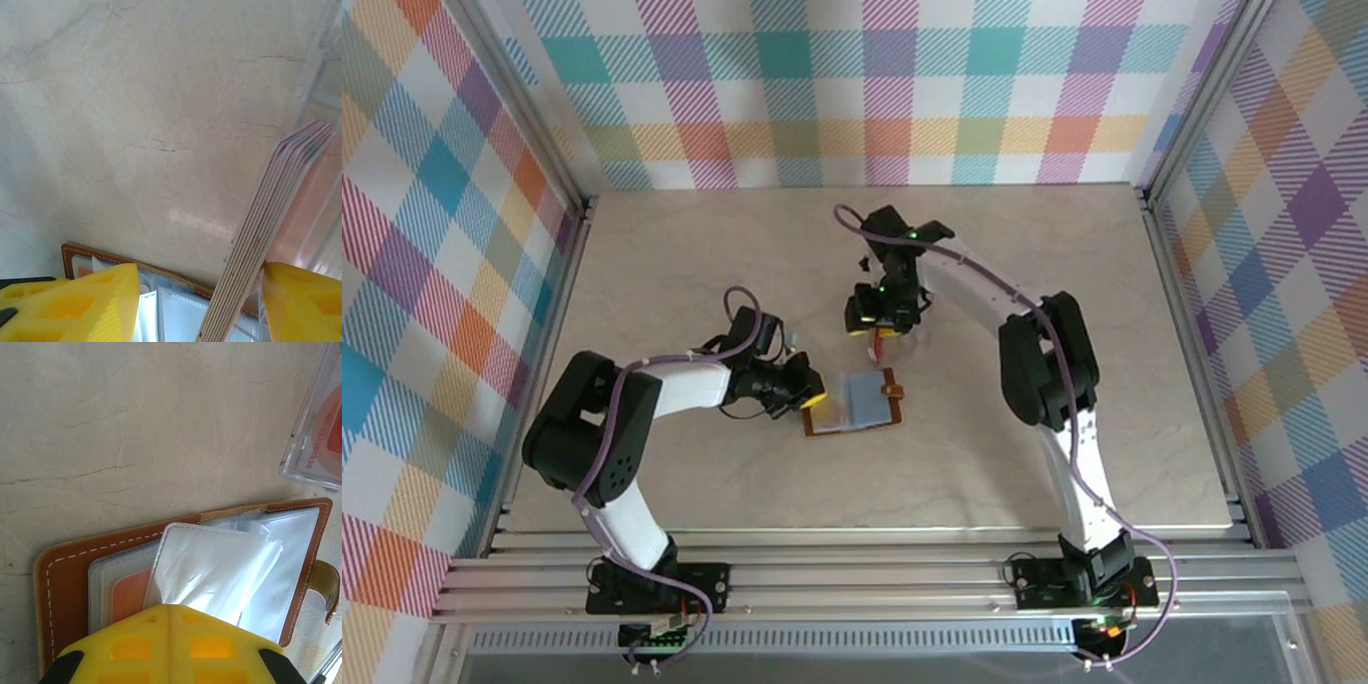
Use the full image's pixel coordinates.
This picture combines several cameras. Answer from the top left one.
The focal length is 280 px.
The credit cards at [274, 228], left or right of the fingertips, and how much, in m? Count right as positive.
0.020
